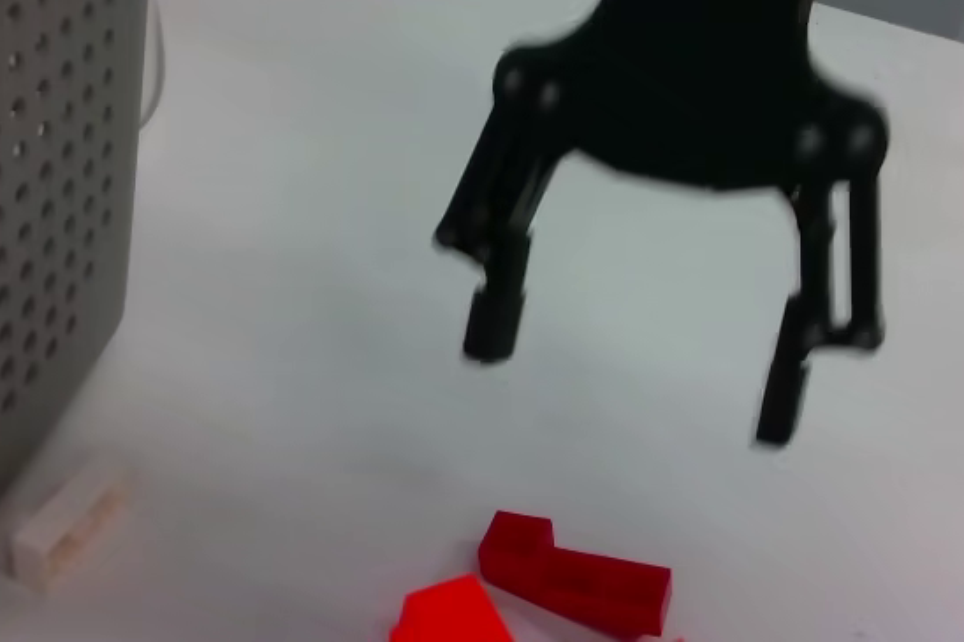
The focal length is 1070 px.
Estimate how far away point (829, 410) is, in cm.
37.3
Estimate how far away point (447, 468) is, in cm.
31.4
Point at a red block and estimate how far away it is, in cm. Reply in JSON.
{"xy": [614, 597], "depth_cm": 27.4}
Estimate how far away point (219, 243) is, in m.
0.383
